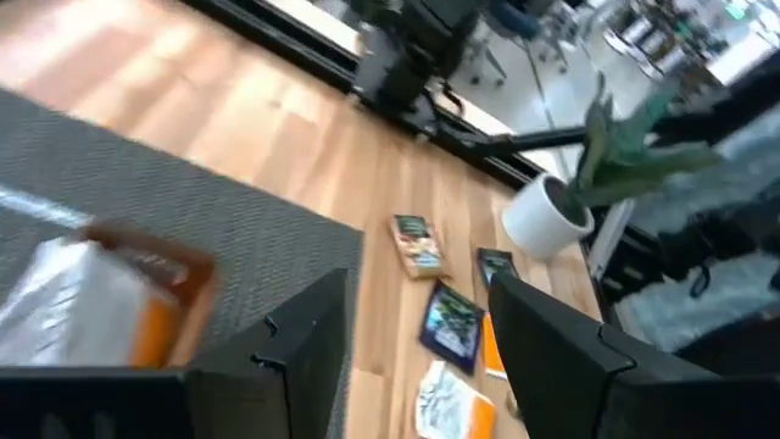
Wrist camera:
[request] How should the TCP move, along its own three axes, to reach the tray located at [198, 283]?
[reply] 128 millimeters left; 60 millimeters down; 113 millimeters forward
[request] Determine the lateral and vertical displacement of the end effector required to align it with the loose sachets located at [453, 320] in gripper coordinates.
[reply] 49 millimeters right; 165 millimeters down
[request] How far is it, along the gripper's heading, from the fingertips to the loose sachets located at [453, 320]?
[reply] around 234 millimeters
